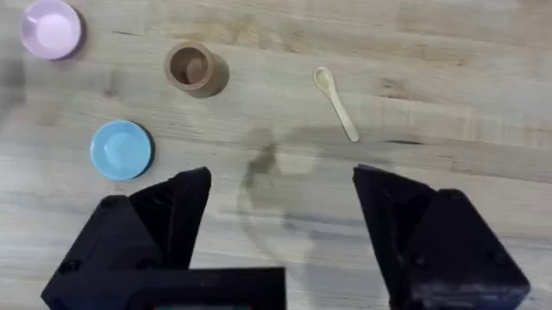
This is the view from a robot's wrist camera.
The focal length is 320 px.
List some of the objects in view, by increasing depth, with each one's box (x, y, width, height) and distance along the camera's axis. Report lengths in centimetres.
1. brown wooden cup: [165, 41, 64, 56]; 41.0 cm
2. pink bowl: [21, 0, 61, 59]; 41.6 cm
3. blue bowl: [90, 120, 64, 60]; 41.9 cm
4. wooden spoon: [313, 66, 47, 76]; 42.6 cm

